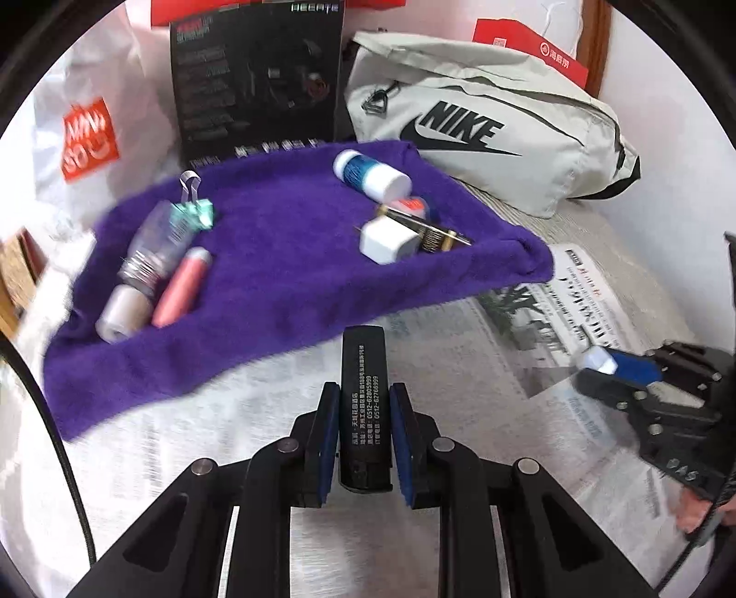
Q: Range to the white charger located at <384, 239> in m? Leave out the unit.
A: 0.177
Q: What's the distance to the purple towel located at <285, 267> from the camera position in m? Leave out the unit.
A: 0.189
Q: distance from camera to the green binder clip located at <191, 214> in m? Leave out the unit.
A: 0.202
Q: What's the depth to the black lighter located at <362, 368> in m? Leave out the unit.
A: 0.120
